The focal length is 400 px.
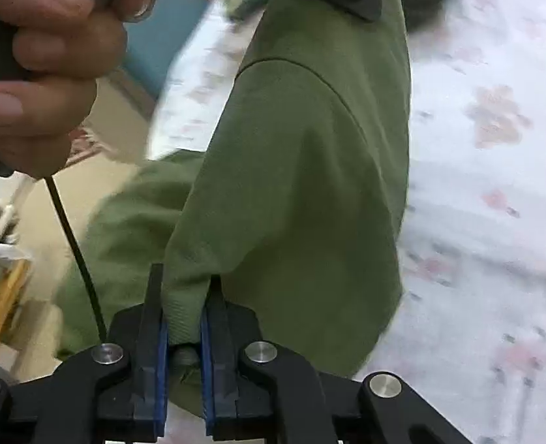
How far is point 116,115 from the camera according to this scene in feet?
3.048

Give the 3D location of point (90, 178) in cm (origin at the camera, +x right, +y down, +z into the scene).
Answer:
(-88.8, -20.4, 181.3)

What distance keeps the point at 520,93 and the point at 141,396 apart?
15.47 inches

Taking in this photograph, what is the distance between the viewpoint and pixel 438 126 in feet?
1.174

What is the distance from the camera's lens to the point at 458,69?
379 millimetres

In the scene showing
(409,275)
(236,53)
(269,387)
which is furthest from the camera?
(236,53)

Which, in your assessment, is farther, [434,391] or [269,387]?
[434,391]

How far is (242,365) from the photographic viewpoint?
0.267 ft

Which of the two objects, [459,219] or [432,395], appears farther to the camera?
[459,219]

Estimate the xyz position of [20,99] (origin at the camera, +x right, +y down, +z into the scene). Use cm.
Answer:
(-6.3, -3.1, 8.4)

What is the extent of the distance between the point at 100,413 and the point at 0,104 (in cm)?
7.8

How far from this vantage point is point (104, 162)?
1.844 m

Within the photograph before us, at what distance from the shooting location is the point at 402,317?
0.280m

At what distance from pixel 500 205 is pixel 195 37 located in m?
0.625

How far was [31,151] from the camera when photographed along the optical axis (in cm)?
9.7

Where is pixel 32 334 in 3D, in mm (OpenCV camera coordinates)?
(-898, 468, 1312)

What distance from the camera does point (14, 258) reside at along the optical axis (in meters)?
1.488

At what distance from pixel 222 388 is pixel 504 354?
22.5 cm

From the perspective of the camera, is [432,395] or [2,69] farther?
[432,395]

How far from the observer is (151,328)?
0.091m

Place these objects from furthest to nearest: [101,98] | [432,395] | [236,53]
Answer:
[101,98] → [236,53] → [432,395]

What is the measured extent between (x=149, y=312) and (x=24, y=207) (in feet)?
8.220

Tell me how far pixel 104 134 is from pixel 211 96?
1.817 feet
